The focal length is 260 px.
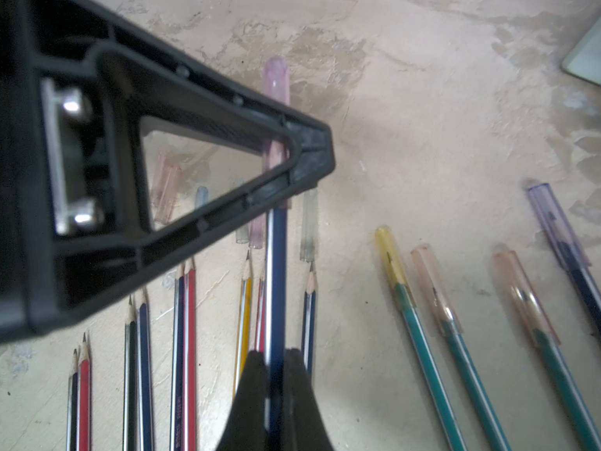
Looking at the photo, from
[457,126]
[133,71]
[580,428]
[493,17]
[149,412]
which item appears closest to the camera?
[133,71]

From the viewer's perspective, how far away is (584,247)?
16.7 centimetres

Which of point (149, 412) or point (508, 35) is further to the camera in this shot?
point (508, 35)

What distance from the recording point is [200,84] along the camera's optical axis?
0.076 metres

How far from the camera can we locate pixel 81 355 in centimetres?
17.8

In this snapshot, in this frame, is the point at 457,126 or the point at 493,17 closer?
the point at 457,126

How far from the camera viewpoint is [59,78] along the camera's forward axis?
0.173 feet

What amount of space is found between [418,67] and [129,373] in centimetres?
29.9

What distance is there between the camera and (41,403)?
0.176m

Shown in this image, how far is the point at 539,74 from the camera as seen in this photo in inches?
7.88

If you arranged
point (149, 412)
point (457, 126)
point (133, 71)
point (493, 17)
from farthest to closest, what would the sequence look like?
point (493, 17) → point (457, 126) → point (149, 412) → point (133, 71)

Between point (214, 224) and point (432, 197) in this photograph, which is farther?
point (432, 197)

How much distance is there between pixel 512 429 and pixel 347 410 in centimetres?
8.0

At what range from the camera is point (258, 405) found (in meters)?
0.069

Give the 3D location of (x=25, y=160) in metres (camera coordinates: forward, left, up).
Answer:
(0.049, 0.058, 0.013)

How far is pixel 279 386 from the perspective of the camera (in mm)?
89

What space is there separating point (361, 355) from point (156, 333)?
14.1cm

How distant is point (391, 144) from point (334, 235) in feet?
0.249

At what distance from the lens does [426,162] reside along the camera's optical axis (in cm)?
19.3

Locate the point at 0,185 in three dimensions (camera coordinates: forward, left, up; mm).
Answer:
(48, 62, 8)

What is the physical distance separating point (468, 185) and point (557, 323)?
0.272ft

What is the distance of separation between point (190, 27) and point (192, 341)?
0.965ft

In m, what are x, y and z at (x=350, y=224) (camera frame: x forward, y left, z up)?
(0.186, -0.033, 0.001)
